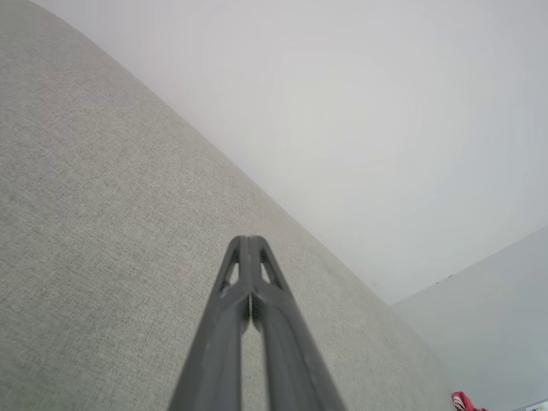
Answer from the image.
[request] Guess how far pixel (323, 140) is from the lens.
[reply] 0.62 metres
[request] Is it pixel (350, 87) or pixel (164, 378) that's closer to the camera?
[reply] Pixel (164, 378)
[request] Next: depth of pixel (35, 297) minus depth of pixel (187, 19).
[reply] -0.35 metres
